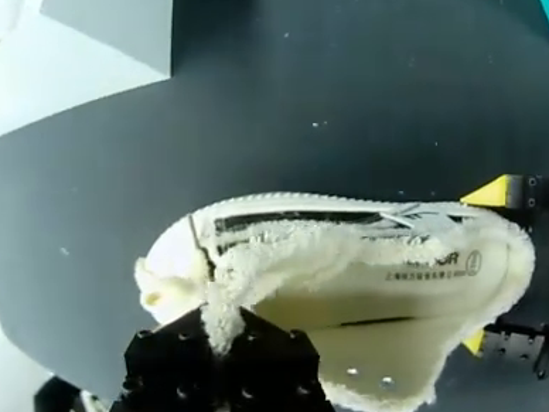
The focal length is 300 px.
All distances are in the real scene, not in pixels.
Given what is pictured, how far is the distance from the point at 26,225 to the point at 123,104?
0.735 ft

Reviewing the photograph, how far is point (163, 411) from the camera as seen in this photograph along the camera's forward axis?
0.188 ft

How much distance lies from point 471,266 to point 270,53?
21.3cm

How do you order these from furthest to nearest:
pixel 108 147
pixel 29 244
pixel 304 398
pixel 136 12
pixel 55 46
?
pixel 29 244 > pixel 108 147 > pixel 136 12 > pixel 55 46 > pixel 304 398

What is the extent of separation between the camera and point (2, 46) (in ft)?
0.34

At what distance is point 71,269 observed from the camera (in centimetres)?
27.2

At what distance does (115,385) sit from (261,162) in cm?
30.9

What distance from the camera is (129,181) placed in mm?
246

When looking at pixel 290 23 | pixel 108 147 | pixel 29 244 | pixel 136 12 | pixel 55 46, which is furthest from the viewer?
pixel 29 244

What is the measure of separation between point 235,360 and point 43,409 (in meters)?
1.27

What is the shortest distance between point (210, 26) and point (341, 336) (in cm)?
25.5

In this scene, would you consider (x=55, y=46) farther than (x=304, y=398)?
Yes

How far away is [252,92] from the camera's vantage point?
0.717ft

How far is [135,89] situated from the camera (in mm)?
240

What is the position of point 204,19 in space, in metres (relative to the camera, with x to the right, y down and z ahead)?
(-0.055, -0.165, 0.222)

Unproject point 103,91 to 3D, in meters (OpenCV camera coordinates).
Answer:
(-0.155, -0.109, 0.232)

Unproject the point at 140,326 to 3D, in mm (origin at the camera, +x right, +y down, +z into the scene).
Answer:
(-126, 120, 255)

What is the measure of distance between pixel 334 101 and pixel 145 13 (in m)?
0.16

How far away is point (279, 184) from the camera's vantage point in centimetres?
21.9

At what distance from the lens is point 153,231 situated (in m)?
0.24

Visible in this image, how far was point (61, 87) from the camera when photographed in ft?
0.64

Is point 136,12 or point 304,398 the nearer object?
point 304,398

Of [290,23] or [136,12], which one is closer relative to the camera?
[136,12]
